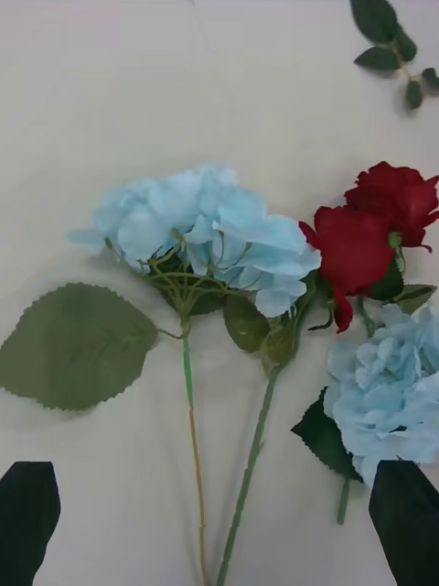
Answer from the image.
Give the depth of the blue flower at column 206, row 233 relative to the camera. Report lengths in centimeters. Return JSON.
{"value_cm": 21.5}
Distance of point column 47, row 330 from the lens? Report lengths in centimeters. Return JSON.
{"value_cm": 23.8}
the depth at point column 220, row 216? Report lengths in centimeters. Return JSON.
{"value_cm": 21.7}
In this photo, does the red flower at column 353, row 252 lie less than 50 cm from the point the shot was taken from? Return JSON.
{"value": true}
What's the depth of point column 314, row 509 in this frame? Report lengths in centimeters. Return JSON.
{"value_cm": 28.7}
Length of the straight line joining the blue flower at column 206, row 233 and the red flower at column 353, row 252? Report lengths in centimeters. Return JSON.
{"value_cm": 12.0}
